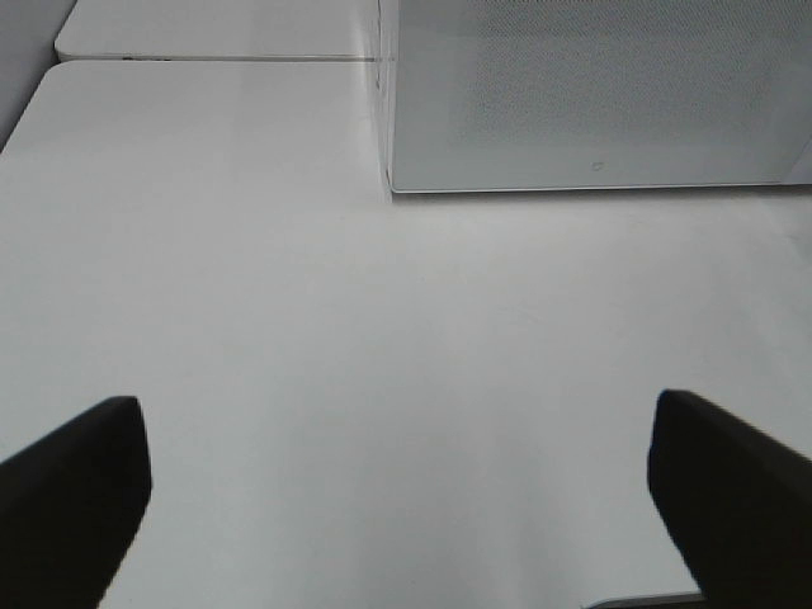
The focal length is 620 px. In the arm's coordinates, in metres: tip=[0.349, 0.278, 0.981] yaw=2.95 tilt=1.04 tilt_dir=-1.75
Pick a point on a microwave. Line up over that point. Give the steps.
Microwave: at (595, 88)
Where the gripper would land: below the image
Offset right in the image ≈ 0.142 m
Offset up in the image ≈ 0.344 m
Image right, in the arm's axes = (cos(yaw), sin(yaw)) = (cos(2.95), sin(2.95)) = (-0.982, 0.190)
Image up, in the arm's axes = (-sin(yaw), cos(yaw)) = (-0.190, -0.982)
Move = offset right × image right + offset up × image up = 0.142 × (-0.982, 0.190) + 0.344 × (-0.190, -0.982) = (-0.205, -0.311) m
Goal = tip + move = (0.349, 0.278) + (-0.205, -0.311) = (0.144, -0.033) m
Distance to move = √((-0.205)² + (-0.311)²) = 0.372 m
Lined up to begin with (within 0.02 m)? 0.372 ≥ 0.02, so no
